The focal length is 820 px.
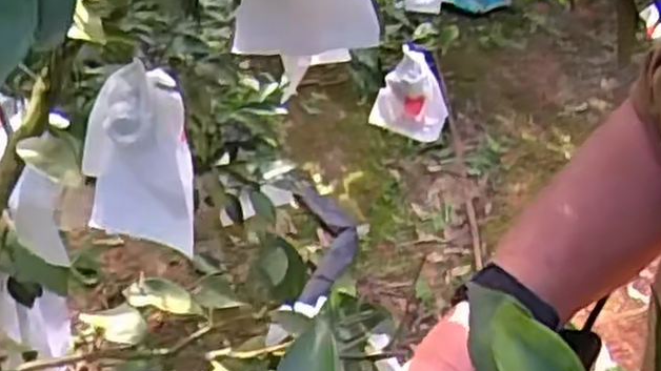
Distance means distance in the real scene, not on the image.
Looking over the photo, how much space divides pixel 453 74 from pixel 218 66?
1.039 metres

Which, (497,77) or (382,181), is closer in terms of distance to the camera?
(382,181)

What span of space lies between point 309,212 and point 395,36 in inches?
20.66

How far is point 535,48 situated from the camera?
2.198 meters

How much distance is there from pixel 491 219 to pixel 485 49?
63.5 cm

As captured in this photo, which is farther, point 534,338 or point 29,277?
point 29,277

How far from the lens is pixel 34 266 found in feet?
2.980

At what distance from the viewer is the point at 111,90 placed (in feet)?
2.371

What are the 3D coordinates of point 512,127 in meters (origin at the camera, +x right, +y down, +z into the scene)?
(0.438, -0.140, 1.961)

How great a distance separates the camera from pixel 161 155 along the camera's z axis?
0.721 m

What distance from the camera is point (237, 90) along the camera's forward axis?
52.62 inches

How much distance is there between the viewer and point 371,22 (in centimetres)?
65.1

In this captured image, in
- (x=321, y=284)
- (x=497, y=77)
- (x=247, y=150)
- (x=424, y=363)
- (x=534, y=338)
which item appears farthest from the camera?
(x=497, y=77)

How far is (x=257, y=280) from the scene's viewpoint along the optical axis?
1.970 ft

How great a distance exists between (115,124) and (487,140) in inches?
53.58

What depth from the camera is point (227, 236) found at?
174.7 centimetres

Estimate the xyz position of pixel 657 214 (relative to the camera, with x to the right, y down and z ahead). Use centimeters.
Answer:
(18.0, 1.6, 44.3)

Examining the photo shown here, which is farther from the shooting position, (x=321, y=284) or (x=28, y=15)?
(x=321, y=284)

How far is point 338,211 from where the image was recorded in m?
1.763

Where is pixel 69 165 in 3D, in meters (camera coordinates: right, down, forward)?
(-0.184, -0.014, 0.588)

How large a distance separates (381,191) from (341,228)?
6.88 inches

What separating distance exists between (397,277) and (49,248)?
2.949 ft

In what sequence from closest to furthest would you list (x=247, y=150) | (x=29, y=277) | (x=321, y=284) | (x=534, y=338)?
(x=534, y=338), (x=29, y=277), (x=247, y=150), (x=321, y=284)
